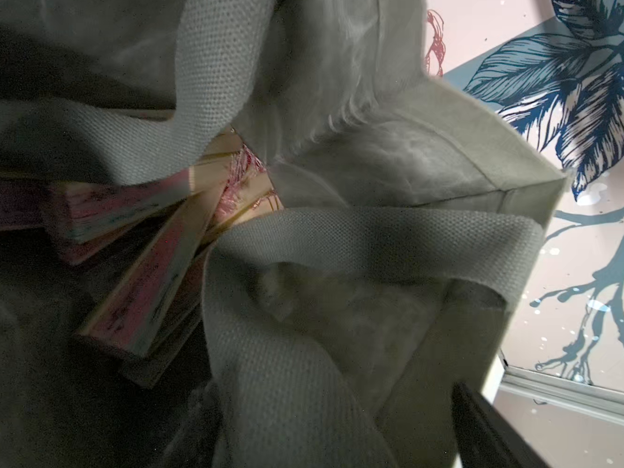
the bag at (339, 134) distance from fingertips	5 in
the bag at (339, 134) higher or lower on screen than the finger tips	higher
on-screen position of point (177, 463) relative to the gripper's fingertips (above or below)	below
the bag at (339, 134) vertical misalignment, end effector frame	up 2 in
